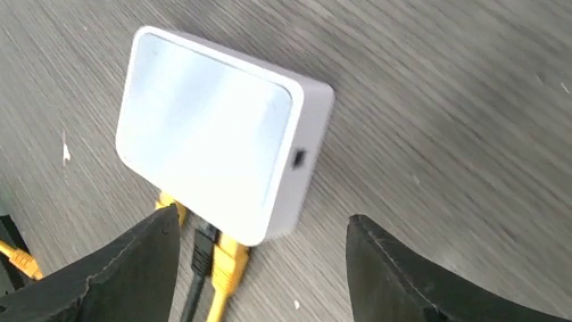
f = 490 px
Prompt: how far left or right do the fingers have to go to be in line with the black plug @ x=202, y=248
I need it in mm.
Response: Left: 27 millimetres.

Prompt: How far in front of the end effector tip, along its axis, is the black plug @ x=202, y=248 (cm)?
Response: 3.3 centimetres.

